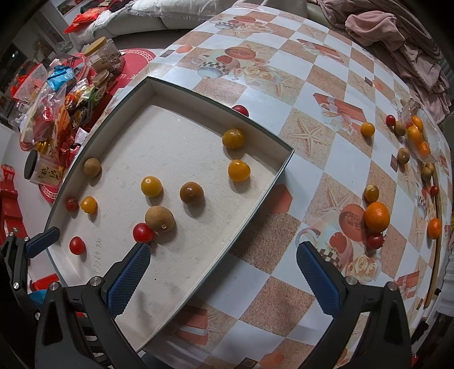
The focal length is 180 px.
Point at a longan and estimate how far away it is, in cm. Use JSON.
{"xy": [159, 218], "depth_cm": 14.9}
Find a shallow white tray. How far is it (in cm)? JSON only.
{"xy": [199, 255], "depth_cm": 16.3}
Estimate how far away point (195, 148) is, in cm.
18.7
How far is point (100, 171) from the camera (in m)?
0.191
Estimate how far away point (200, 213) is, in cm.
17.2
